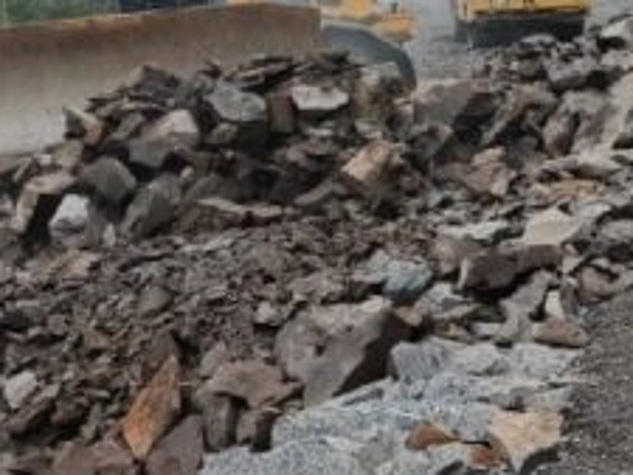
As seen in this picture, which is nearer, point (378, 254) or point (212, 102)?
point (378, 254)

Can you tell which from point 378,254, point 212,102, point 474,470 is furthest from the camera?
point 212,102

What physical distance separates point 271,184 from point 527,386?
3.88 metres

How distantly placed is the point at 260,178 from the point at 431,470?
4722mm

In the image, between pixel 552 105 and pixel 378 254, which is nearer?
pixel 378 254

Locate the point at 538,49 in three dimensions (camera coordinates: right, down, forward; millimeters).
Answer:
(2248, -1905, 13120)

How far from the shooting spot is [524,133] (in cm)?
985

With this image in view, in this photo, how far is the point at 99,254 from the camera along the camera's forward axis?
834cm

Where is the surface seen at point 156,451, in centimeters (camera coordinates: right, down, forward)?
(-64, 87, 574)

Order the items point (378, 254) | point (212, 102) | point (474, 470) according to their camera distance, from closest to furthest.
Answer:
1. point (474, 470)
2. point (378, 254)
3. point (212, 102)

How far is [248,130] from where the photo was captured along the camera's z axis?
9098 millimetres

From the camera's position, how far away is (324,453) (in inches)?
189

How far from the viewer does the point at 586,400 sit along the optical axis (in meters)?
5.15

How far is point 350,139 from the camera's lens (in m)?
9.24

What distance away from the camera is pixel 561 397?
5183 mm

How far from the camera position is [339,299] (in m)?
6.76

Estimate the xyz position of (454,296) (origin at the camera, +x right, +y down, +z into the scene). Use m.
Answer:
(0.68, 0.29, 6.49)

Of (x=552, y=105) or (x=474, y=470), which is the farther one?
(x=552, y=105)

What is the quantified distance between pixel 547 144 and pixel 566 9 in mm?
12246

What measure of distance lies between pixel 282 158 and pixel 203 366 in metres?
2.85

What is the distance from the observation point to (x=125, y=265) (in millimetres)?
7889

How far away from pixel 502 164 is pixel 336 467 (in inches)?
189

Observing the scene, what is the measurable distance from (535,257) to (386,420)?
1849 millimetres
